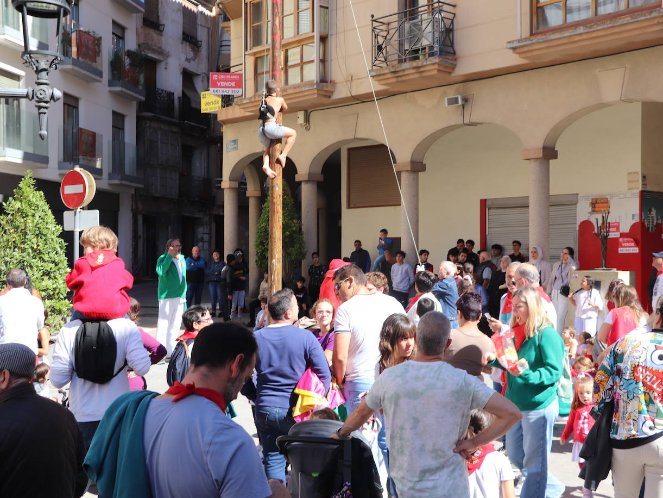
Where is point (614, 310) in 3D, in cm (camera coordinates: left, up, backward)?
(-264, -57, -674)

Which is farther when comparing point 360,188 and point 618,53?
point 360,188

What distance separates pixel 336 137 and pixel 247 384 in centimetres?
1307

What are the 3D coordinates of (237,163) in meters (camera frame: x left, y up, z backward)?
(2.67, 2.43, -20.62)

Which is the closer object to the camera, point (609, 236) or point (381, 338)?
point (381, 338)

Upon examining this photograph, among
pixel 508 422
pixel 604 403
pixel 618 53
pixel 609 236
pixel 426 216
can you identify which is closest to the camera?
pixel 508 422

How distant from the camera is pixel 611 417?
4281 millimetres

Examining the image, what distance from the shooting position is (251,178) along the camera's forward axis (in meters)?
21.7

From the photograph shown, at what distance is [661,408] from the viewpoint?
411cm

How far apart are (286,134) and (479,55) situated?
825 cm

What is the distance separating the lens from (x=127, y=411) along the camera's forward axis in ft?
8.41

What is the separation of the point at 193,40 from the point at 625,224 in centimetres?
2394

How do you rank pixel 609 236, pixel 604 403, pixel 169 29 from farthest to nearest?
1. pixel 169 29
2. pixel 609 236
3. pixel 604 403

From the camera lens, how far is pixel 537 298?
506 cm

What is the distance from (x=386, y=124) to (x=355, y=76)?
50.7 inches

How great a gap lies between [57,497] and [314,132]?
1567cm

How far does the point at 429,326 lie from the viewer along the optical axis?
367 cm

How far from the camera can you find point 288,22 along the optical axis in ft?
58.7

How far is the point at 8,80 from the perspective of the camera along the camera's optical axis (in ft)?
69.6

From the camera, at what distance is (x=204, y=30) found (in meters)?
34.2

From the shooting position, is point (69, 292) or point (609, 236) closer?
point (609, 236)

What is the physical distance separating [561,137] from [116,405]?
15.2 metres

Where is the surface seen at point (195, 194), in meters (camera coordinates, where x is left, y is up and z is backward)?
(6.14, 2.44, -32.81)
